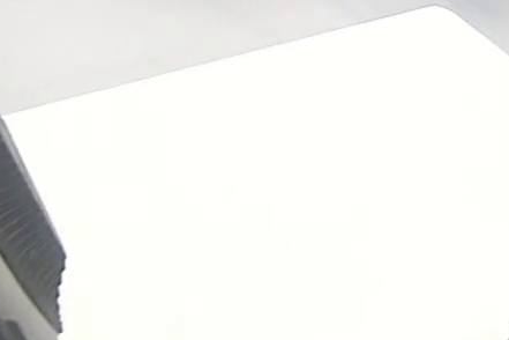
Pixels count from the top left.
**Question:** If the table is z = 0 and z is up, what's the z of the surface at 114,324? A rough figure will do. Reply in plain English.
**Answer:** Relative to the table, the height of the surface at 114,324 is 0.00 meters.

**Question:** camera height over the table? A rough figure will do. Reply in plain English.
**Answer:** The camera is 0.33 meters above the table.

